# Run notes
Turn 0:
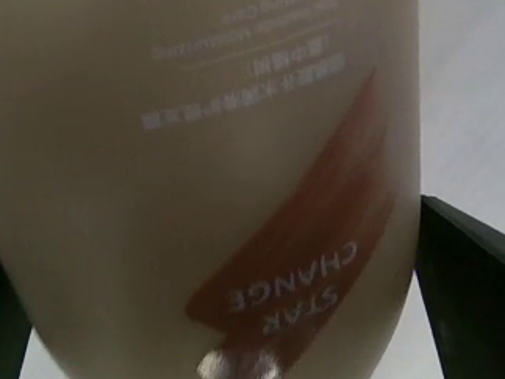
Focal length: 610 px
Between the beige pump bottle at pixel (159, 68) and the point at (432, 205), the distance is 3.4 inches.
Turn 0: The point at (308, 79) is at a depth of 3.2 inches.
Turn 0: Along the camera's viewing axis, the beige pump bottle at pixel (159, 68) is 2.9 inches out.
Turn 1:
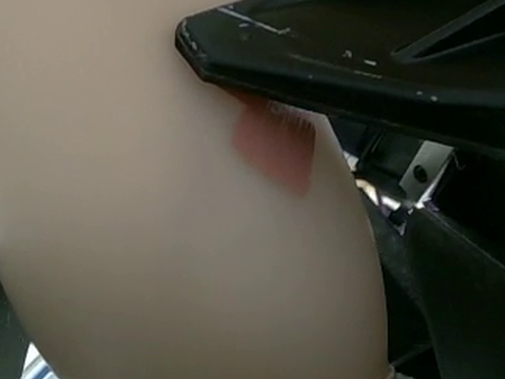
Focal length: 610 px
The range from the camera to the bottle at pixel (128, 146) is 3.4 inches.
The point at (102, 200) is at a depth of 3.4 inches.
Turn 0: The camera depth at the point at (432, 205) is 5.5 inches.
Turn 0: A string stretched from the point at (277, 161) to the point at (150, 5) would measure 1.1 inches.
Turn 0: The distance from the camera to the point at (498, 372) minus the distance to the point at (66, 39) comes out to 1.4 inches.
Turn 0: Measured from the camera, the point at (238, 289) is 3.7 inches away.
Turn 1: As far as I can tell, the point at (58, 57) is 3.5 inches from the camera.
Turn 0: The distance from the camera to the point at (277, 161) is 3.4 inches.
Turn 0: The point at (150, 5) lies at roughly 2.8 inches from the camera.
